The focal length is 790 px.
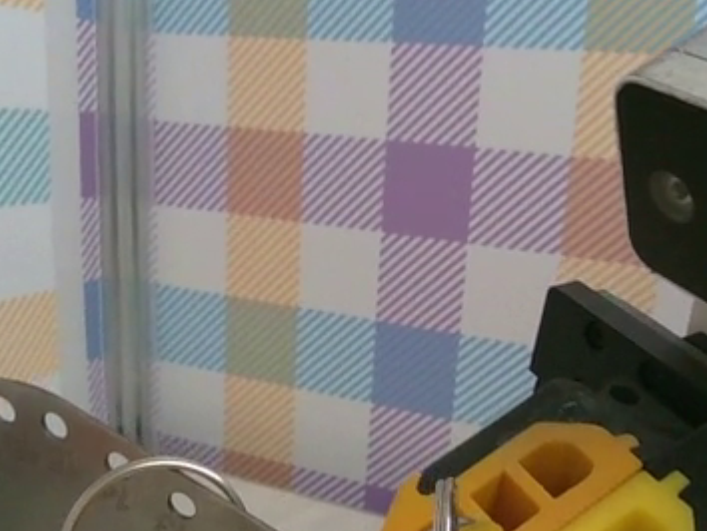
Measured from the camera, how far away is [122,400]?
0.902m

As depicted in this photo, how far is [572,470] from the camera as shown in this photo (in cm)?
13.5

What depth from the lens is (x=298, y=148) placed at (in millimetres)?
794

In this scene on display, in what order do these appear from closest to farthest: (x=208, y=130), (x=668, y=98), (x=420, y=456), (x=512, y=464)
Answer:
(x=668, y=98), (x=512, y=464), (x=420, y=456), (x=208, y=130)

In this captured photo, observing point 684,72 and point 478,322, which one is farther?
point 478,322

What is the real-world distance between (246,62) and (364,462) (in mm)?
421

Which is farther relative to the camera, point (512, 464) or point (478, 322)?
point (478, 322)

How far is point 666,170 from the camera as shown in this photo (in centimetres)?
12.3

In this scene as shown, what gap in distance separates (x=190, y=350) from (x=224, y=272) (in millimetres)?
102

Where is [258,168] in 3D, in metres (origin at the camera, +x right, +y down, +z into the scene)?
(-0.094, -0.097, 0.816)

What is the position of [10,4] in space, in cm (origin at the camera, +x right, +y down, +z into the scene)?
(-30.3, -23.1, 74.6)

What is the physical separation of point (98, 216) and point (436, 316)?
380 mm

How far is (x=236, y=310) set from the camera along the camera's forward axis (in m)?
0.854

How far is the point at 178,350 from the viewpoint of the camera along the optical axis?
89.4 cm

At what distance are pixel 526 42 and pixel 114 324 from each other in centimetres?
52.6

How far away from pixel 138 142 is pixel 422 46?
324 mm

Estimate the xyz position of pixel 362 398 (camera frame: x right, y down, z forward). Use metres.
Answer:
(0.010, 0.137, 0.803)

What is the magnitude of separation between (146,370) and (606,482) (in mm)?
831

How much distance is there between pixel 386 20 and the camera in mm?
736

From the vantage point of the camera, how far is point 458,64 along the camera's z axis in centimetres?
71.2

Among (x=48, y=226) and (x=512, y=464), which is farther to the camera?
(x=48, y=226)

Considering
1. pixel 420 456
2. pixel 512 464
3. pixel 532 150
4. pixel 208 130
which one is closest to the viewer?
pixel 512 464

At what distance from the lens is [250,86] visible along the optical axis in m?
0.807
